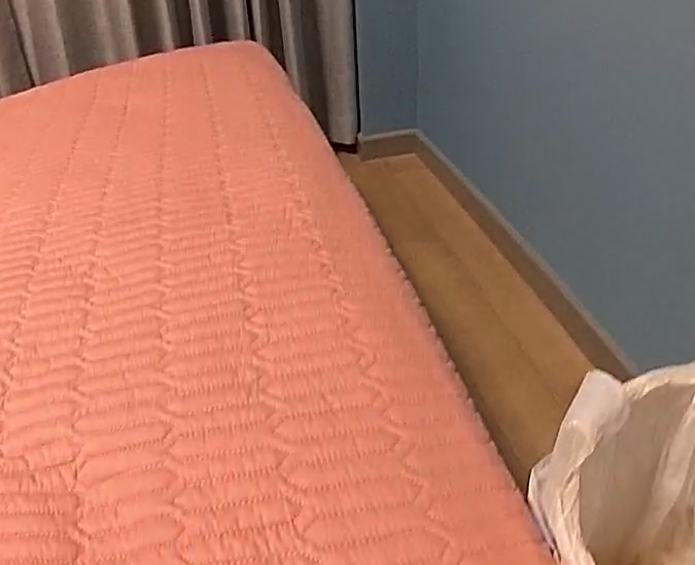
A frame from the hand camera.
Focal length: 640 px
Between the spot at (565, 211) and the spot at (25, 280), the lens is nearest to the spot at (25, 280).
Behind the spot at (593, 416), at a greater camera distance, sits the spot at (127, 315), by 5.5 inches.
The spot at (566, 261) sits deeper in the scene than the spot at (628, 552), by 28.5 inches.
